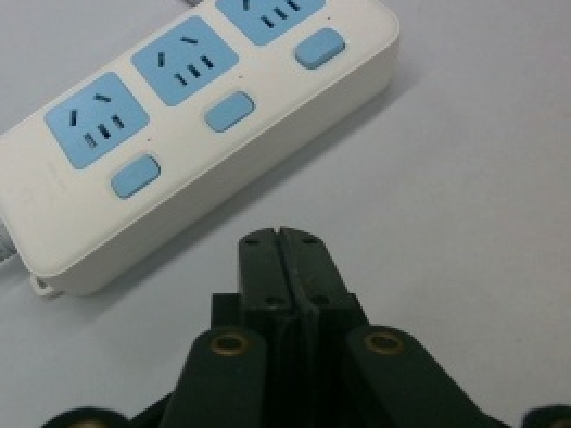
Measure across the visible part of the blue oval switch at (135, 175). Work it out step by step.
True size ≈ 1.8 cm
Endpoints: (114, 190), (155, 162)
Size in the image = √((155 − 114)² + (190 − 162)²) = 50 px
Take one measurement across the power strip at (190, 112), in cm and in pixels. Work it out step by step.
True size ≈ 7.3 cm
Endpoints: (141, 42), (242, 186)
Size in the image = √((242 − 141)² + (186 − 42)²) = 176 px
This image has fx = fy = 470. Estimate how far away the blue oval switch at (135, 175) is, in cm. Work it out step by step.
Distance from the camera = focal length × true size ÷ size in the image = 470 × 1.8 ÷ 50 = 16.9 cm
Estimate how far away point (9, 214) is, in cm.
17.5
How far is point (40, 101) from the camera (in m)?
0.23
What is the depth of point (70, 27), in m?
0.25
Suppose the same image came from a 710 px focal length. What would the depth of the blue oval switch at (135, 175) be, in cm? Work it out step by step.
Distance from the camera = focal length × true size ÷ size in the image = 710 × 1.8 ÷ 50 = 25.6 cm
